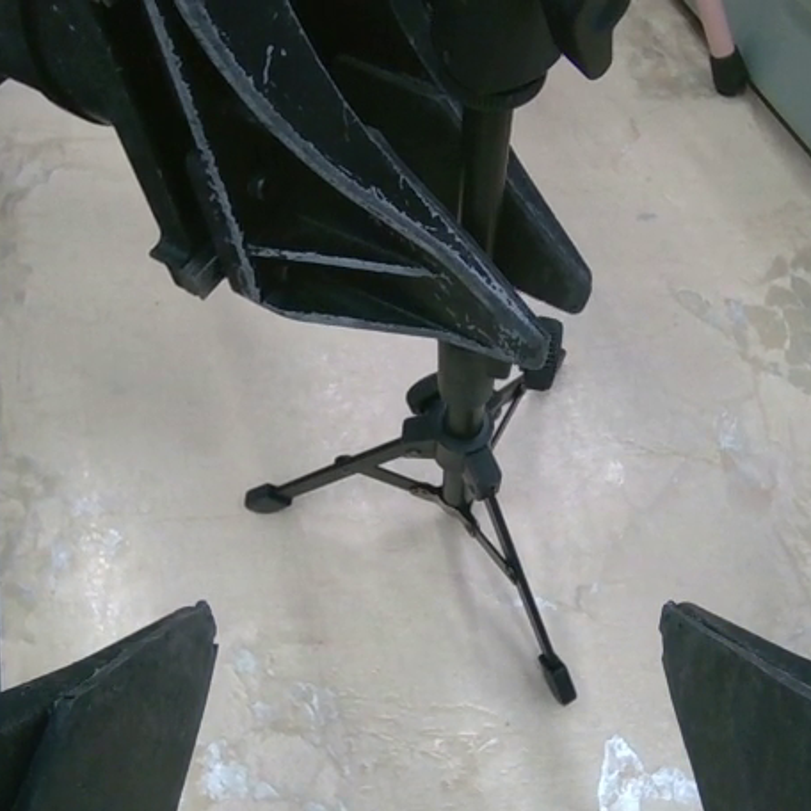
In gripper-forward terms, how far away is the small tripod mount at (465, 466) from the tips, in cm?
11.8 cm.
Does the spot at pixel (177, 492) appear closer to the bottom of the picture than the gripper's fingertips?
No.
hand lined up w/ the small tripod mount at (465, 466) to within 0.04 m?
No.
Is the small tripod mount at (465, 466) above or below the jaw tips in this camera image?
Above.
